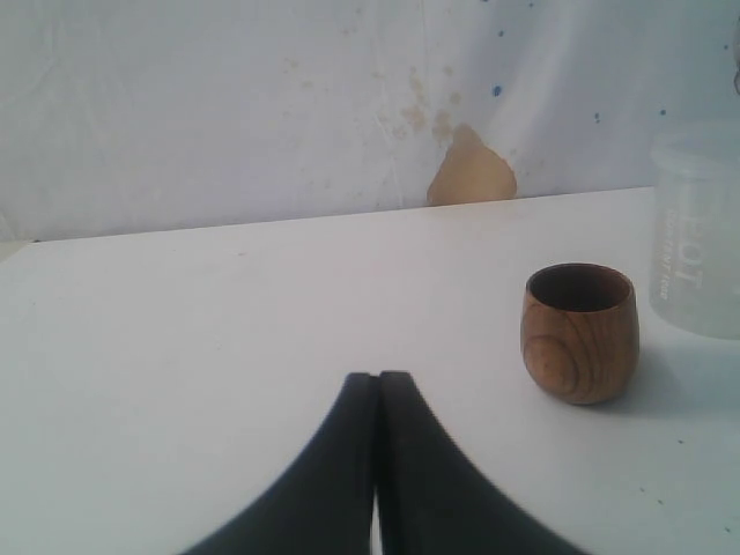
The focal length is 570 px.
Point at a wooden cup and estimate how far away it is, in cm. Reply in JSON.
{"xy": [579, 318], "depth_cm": 34.4}
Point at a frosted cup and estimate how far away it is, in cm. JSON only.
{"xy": [695, 280], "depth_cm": 41.5}
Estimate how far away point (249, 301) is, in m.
0.565
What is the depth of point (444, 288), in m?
0.538
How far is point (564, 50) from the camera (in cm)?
59.2
